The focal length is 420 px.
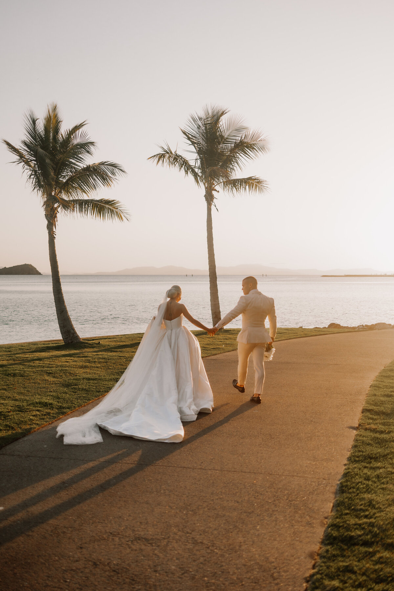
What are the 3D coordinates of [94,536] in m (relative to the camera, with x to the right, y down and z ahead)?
(-0.77, 1.82, 3.17)

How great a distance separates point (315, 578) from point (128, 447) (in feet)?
9.20

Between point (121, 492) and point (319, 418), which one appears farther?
point (319, 418)

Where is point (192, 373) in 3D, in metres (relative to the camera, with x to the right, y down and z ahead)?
(-0.06, 1.23, 6.60)

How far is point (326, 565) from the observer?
2826 millimetres

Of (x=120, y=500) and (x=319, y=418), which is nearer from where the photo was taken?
(x=120, y=500)

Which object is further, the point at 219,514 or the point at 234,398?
the point at 234,398

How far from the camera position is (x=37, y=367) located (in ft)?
34.3

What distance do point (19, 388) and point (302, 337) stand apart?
35.0 feet

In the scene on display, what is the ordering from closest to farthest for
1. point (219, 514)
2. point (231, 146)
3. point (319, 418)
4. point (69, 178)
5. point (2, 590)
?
point (2, 590), point (219, 514), point (319, 418), point (69, 178), point (231, 146)

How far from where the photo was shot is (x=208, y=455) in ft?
15.5

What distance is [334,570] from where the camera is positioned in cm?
278

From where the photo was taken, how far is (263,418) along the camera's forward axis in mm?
6055

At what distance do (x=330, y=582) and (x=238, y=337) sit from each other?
184 inches

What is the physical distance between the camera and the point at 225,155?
1752 cm

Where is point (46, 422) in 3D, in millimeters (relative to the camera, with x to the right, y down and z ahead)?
(-2164, 1824, 6035)

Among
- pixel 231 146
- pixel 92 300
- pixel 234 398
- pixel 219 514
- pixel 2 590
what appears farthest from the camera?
pixel 92 300

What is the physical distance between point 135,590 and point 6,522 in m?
1.36

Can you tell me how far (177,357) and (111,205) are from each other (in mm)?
9860

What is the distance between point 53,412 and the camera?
6535 millimetres

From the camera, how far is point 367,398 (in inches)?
276

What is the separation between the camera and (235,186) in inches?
707

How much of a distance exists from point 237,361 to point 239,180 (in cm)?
958
